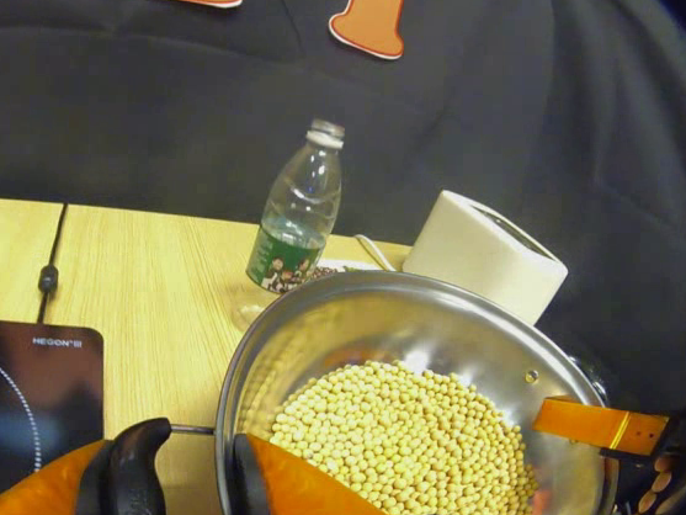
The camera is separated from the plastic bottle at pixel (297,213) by 31.6 centimetres.
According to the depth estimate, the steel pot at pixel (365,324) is 27.9 centimetres from the camera.
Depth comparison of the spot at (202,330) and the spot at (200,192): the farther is the spot at (200,192).
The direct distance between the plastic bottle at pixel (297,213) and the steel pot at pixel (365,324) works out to 11.3 centimetres.
